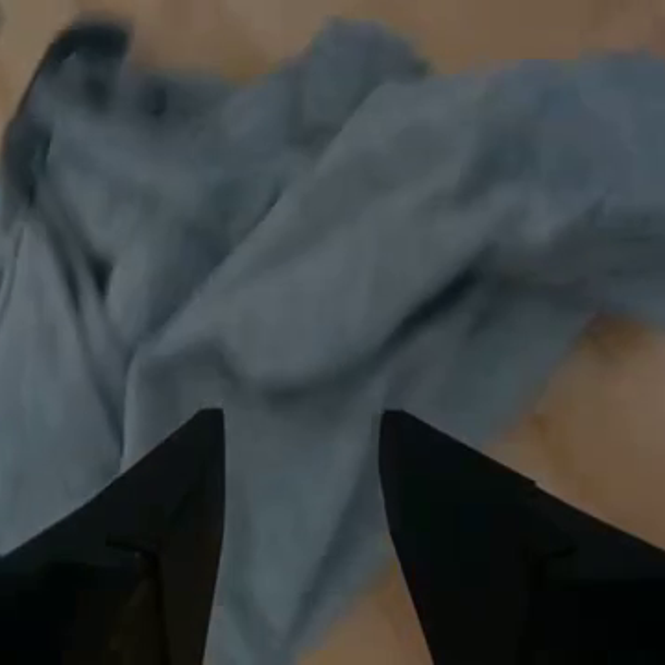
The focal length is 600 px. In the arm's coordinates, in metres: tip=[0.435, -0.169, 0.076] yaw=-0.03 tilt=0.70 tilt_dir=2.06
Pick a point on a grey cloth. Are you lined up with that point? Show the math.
Grey cloth: at (316, 246)
Spot straight below the gripper: (389, 458)
Gap right in the picture: about -0.008 m
Gap up in the picture: about 0.051 m
Picture right, in the arm's axes = (cos(yaw), sin(yaw)) = (cos(-0.03), sin(-0.03)) = (1.000, -0.030)
Picture up, in the arm's axes = (-sin(yaw), cos(yaw)) = (0.030, 1.000)
Move = gap right * picture right + gap up * picture up = -0.008 * (1.000, -0.030) + 0.051 * (0.030, 1.000) = (-0.006, 0.051) m
New position = tip + move = (0.435, -0.169) + (-0.006, 0.051) = (0.429, -0.118) m
Distance to move = sqrt((-0.006)^2 + 0.051^2) = 0.051 m
Lined up (within 0.02 m)? 0.051 >= 0.02, so no
